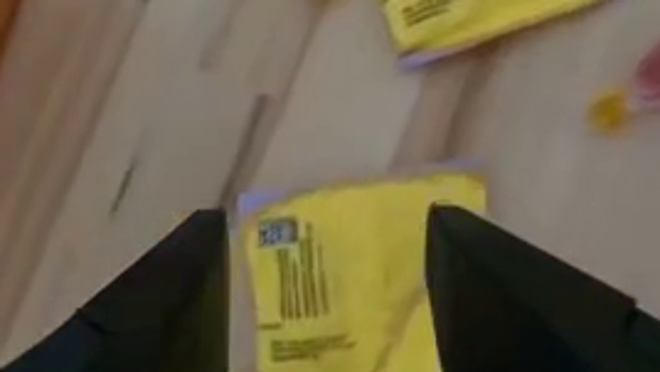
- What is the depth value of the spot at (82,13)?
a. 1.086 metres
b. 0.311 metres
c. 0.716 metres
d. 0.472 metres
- b. 0.311 metres
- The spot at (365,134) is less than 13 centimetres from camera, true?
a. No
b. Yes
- a. No
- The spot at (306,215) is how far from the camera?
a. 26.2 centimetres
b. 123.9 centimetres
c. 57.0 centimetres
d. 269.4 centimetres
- a. 26.2 centimetres
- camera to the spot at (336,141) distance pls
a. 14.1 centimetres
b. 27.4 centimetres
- b. 27.4 centimetres
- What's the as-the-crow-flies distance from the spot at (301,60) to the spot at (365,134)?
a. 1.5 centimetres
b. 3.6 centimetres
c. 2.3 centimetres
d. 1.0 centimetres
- b. 3.6 centimetres
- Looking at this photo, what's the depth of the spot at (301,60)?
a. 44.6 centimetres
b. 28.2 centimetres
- b. 28.2 centimetres
